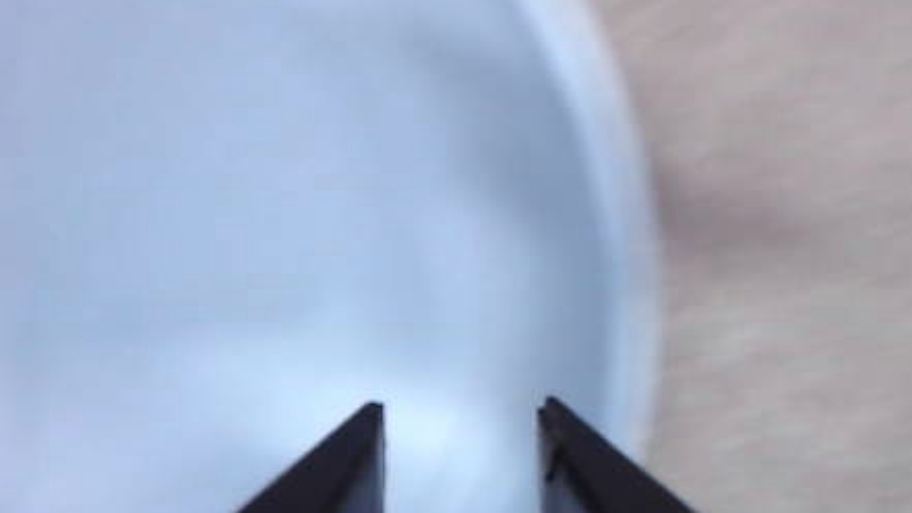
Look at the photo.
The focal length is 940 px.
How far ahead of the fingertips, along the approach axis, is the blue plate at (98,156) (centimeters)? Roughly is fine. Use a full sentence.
Projected onto the approach axis, the distance from the fingertips to the blue plate at (98,156) comes to 5 cm.
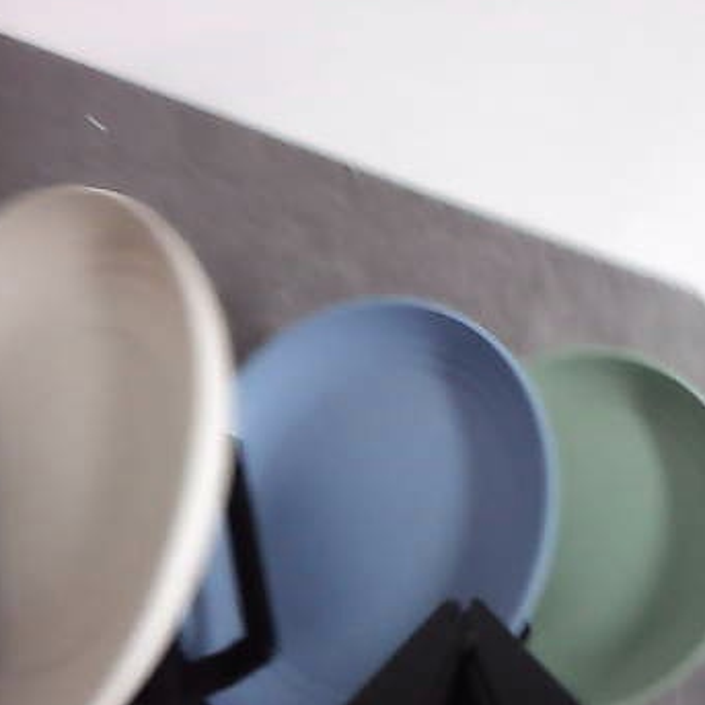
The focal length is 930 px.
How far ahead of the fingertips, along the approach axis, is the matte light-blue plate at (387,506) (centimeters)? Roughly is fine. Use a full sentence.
Projected onto the approach axis, the distance from the fingertips to the matte light-blue plate at (387,506) comes to 27 cm.
